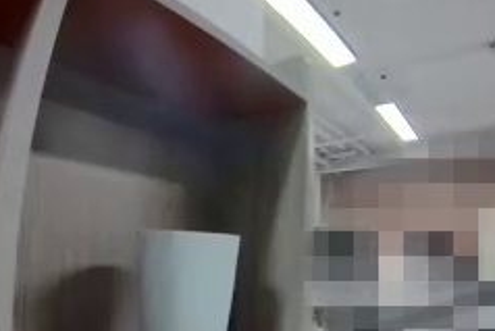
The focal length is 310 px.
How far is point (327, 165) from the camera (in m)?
5.000
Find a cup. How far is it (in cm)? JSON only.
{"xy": [190, 288], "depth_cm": 20.8}
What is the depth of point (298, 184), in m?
0.309
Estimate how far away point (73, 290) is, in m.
0.258
